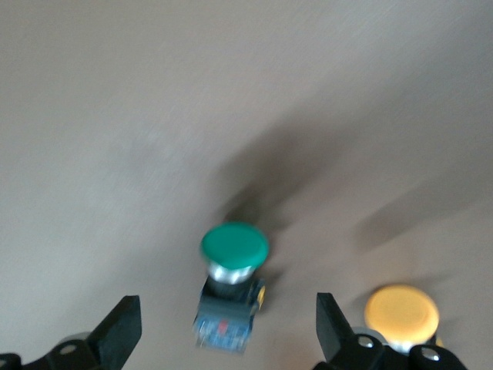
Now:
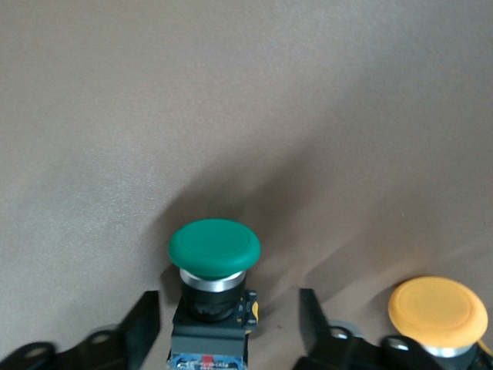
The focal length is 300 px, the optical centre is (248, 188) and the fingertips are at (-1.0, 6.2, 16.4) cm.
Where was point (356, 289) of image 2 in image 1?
[343, 288]
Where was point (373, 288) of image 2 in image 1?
[357, 289]
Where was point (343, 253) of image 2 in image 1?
[334, 259]
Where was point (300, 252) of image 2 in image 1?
[301, 254]
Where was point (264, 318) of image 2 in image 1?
[269, 300]
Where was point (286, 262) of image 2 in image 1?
[289, 261]
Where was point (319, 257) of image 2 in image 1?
[315, 260]
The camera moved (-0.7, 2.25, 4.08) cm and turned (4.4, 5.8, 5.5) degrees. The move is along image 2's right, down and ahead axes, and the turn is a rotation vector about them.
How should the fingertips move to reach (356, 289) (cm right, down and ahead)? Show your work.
Match in image 1: (343, 288)
Lens distortion: small
With the camera's turn undone = (343, 288) rotated by (-4.4, -5.8, -5.5) degrees = (323, 303)
Shift in x = 323 - 356 = -33 px
Pixels from centre = 323 - 248 = 75 px
Depth = (focal length * move right - pixels from centre * move ahead) / shift = (300 * (-0.7) - 75 * 4.08) / (-33) = (-210 - 306) / (-33) = -516 / (-33) = 15.6 cm
Right of the camera = (x - centre x) * depth / focal length = (356 - 248) * 15.6 / 300 = 5.6 cm
Down from the camera = (y - centre y) * depth / focal length = (289 - 188) * 15.6 / 300 = 5.3 cm
Offset = (right, down, depth) - fingertips = (5.6, 5.3, 15.6) - (-1.0, 6.2, 16.4) = (6.6, -0.9, -0.8) cm
Between the fingers? no
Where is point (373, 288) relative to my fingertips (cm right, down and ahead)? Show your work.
Match in image 1: (357, 289)
Lens distortion: small
With the camera's turn undone = (357, 289) rotated by (-4.4, -5.8, -5.5) degrees = (336, 302)
Shift in x = 336 - 373 = -37 px
Pixels from centre = 336 - 248 = 88 px
Depth = (focal length * move right - pixels from centre * move ahead) / shift = (300 * (-0.7) - 88 * 4.08) / (-37) = (-210 - 359.04) / (-37) = -569.04 / (-37) = 15.4 cm
Right of the camera = (x - centre x) * depth / focal length = (373 - 248) * 15.4 / 300 = 6.4 cm
Down from the camera = (y - centre y) * depth / focal length = (288 - 188) * 15.4 / 300 = 5.1 cm
Offset = (right, down, depth) - fingertips = (6.4, 5.1, 15.4) - (-1.0, 6.2, 16.4) = (7.4, -1.1, -1.0) cm
Between the fingers? no
